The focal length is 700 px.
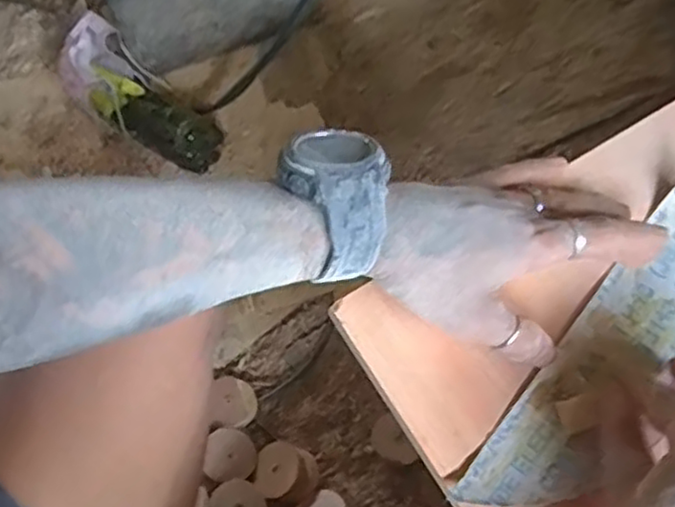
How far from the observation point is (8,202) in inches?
9.90

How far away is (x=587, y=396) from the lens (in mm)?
359

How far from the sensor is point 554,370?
1.204 ft

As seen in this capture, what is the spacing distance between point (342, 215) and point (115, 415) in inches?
7.38

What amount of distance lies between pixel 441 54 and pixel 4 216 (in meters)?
0.717

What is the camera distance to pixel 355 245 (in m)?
0.312

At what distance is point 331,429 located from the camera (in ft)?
2.168

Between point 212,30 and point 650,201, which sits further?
point 212,30

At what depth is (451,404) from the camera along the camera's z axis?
1.191 feet

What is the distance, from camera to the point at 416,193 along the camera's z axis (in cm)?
33.9

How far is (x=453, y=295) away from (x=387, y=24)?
639 mm

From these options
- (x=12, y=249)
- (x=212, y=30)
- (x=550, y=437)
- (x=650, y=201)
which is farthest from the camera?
(x=212, y=30)

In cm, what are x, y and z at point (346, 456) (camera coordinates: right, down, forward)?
(0.8, 19.7, 64.8)

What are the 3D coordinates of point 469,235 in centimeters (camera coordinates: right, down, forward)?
(6.1, -0.6, 33.4)

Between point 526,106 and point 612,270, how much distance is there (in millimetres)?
490

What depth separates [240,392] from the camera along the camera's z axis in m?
0.665

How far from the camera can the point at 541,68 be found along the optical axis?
88.4cm

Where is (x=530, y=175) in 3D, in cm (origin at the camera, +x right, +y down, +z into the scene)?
(10.7, -4.0, 40.3)

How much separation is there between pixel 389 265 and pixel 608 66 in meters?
0.672

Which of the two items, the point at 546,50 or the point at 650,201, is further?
the point at 546,50

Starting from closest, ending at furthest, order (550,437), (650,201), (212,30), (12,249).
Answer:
(12,249), (550,437), (650,201), (212,30)

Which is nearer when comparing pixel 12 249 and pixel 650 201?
pixel 12 249

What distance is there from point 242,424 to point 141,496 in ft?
0.812
